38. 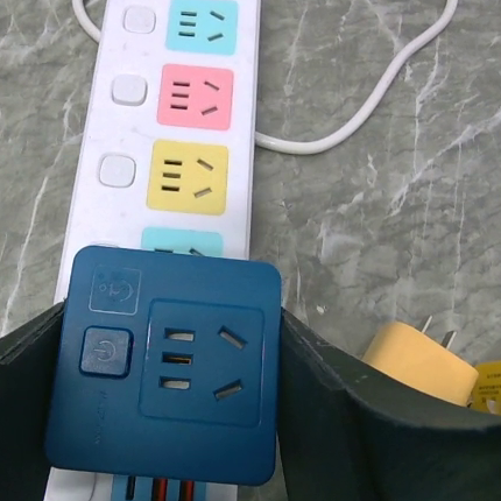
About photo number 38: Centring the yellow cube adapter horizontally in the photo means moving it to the left.
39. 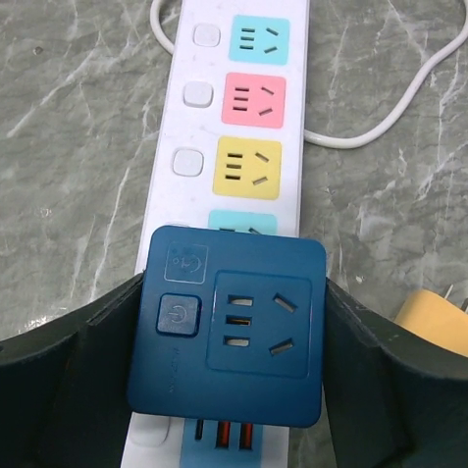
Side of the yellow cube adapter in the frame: right.
